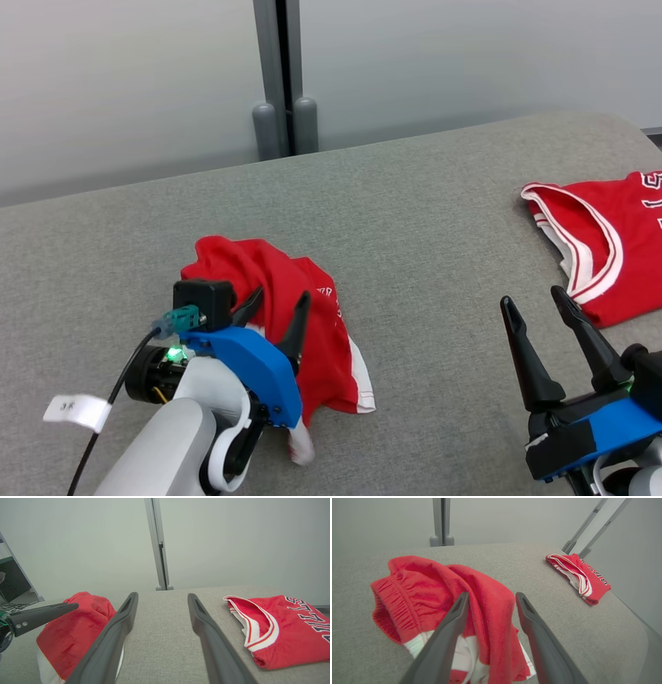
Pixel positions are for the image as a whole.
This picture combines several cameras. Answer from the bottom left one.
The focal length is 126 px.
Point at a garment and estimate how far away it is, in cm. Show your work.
Location: (77, 622)
Opposite edges: (40, 674), (97, 596)
Span in the image = √((97 - 40)² + (674 - 596)²) = 97 px
Real span ≈ 18.5 cm
Distance from the camera = focal length × real span / span in the image = 126 × 18.5 / 97 = 24.0 cm
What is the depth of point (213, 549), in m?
0.64
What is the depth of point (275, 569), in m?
0.64
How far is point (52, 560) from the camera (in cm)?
79.0
